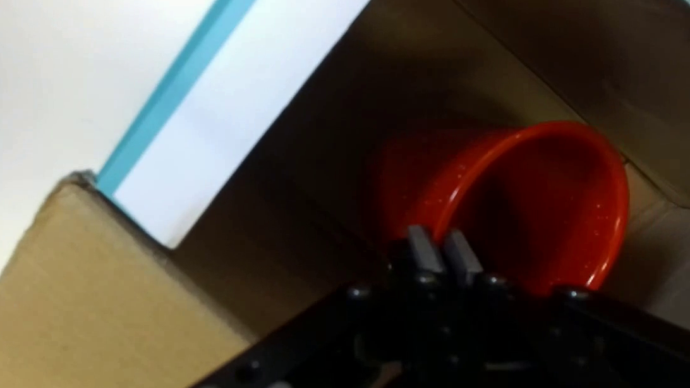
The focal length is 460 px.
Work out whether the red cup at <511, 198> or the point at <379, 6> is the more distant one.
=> The point at <379, 6>.
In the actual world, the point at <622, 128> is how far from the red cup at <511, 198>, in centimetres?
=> Approx. 7.1 cm.
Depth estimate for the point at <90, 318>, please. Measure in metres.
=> Approx. 0.144 m.
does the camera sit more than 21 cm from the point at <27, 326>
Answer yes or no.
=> No.
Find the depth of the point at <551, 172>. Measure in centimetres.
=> Approx. 20.9 cm.
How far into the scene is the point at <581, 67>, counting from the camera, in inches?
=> Approx. 8.5 in.
